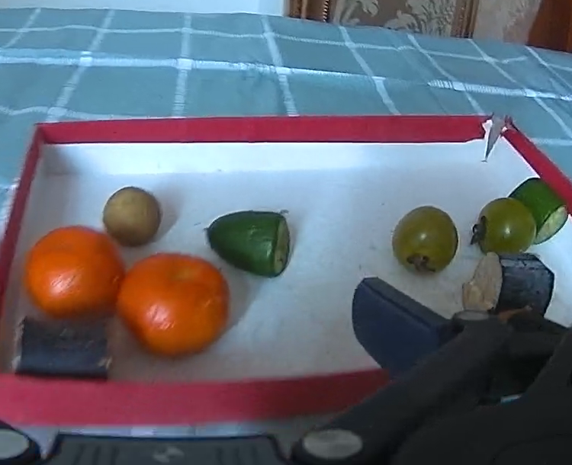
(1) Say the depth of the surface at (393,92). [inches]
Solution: 19.6 in
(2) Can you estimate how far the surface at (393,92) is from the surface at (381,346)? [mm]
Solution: 403 mm
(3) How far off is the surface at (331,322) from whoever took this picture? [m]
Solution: 0.261 m
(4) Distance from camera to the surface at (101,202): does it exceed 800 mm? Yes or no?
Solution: no
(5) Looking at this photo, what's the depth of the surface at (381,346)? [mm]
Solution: 130 mm
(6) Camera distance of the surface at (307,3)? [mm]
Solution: 842 mm
